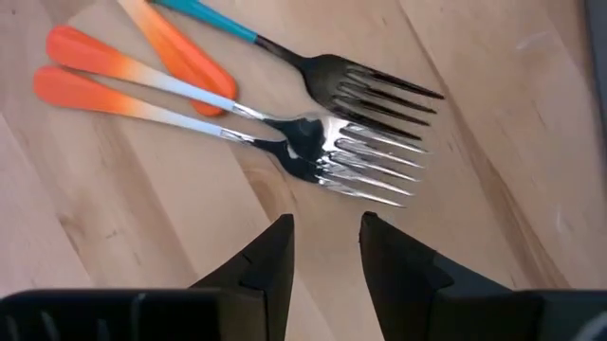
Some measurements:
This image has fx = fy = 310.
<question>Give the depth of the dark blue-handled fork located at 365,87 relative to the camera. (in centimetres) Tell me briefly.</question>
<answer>Its depth is about 12.6 cm.</answer>
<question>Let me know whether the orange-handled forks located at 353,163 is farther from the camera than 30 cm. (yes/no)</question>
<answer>no</answer>
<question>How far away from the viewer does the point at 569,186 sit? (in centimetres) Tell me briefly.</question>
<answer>Looks like 12.0 cm.</answer>
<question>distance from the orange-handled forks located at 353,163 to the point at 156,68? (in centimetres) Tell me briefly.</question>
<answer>I get 9.8 cm.</answer>
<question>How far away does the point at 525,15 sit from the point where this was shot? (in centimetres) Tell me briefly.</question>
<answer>12.0 cm or so.</answer>
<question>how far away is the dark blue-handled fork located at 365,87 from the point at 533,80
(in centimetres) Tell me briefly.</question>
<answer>Somewhere around 6.6 cm.</answer>
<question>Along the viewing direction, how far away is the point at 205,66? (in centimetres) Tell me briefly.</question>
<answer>I'd say 13.2 cm.</answer>
